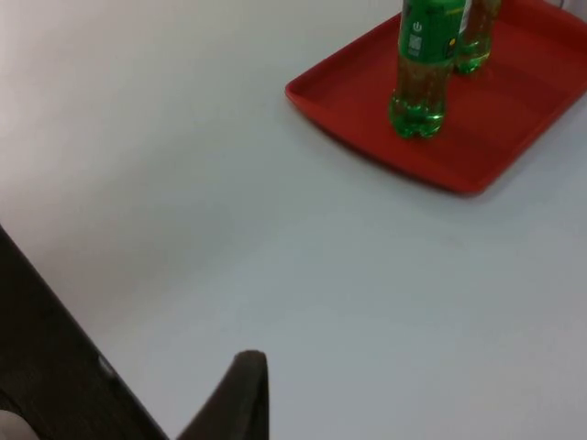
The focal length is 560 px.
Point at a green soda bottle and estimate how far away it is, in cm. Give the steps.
Position in the image: (433, 23)
Endpoints: (398, 63), (451, 70)
Size in the image = √((451 − 398)² + (70 − 63)²) = 53 px
Real size ≈ 5.1 cm
Depth = focal length × real size / size in the image = 560 × 5.1 / 53 = 53.9 cm
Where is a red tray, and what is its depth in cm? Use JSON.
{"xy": [502, 107], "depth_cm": 63.4}
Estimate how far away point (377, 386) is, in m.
0.419
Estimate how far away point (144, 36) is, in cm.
75.6
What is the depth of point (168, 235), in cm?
52.3
